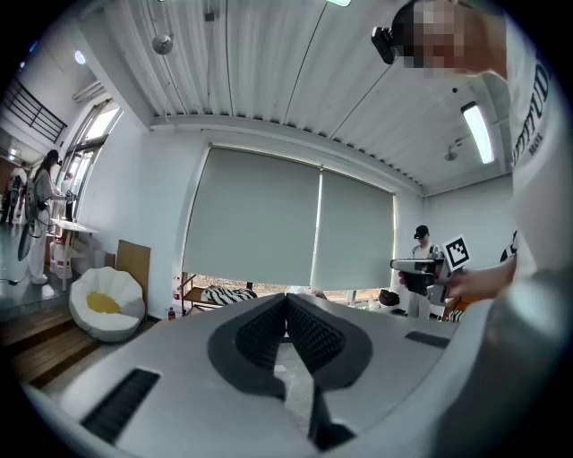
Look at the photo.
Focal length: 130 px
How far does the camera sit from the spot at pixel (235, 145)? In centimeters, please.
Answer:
Around 172.5cm.
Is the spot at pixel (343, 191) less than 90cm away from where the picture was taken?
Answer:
no
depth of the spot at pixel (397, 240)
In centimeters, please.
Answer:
Approximately 221.1cm.
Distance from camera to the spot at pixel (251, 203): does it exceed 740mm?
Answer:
yes
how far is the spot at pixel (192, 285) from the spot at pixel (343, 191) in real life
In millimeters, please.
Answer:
That's roughly 2472mm.
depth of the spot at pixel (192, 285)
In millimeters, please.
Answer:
1256mm or so.
